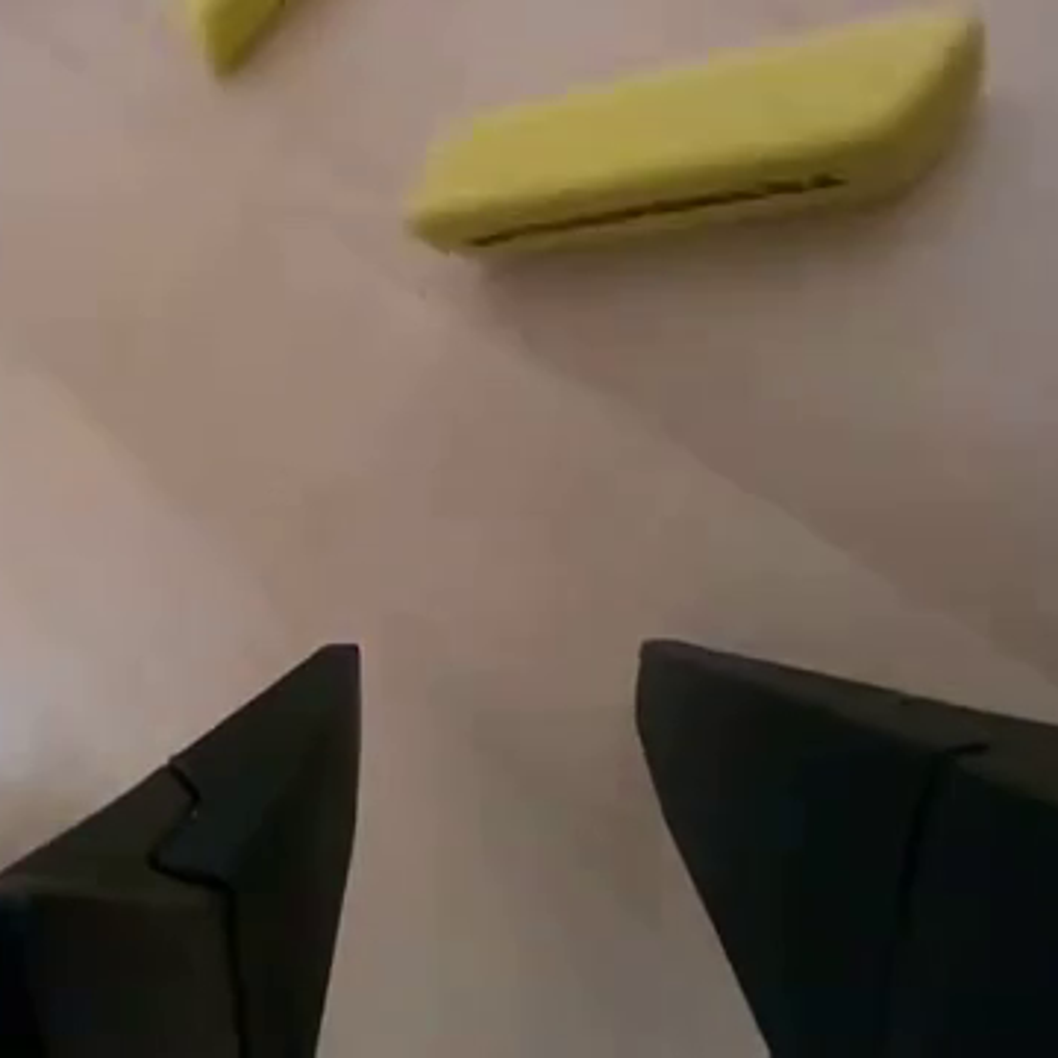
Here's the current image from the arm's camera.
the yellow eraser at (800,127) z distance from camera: 9.1 cm
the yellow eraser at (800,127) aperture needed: 1.5 cm
